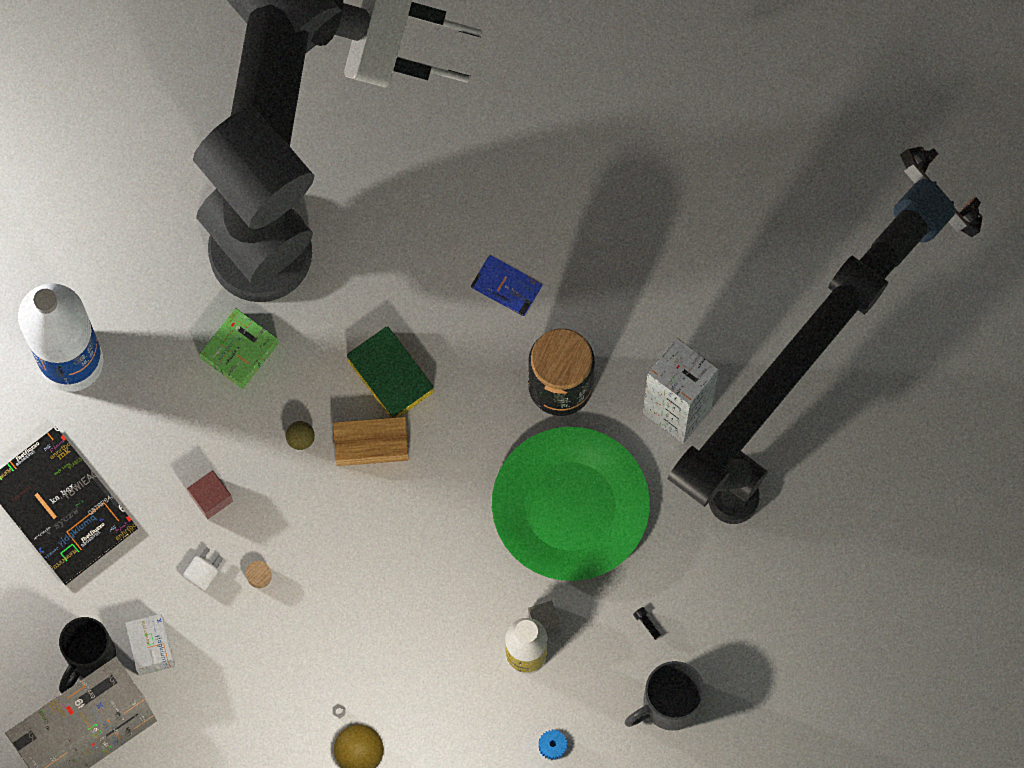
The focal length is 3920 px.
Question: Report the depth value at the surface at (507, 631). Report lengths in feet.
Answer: Roughly 17.0 feet from the viewpoint.

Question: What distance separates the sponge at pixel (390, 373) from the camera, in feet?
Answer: Close to 17.5 feet.

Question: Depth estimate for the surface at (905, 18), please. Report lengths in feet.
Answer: About 18.1 feet from the camera.

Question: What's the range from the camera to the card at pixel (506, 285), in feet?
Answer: It's 17.7 feet away.

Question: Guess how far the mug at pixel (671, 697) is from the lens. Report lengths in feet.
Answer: Approximately 17.3 feet.

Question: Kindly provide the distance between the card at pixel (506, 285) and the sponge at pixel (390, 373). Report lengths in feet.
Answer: ~0.7 feet

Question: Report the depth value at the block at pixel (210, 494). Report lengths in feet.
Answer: The depth is 17.4 feet.

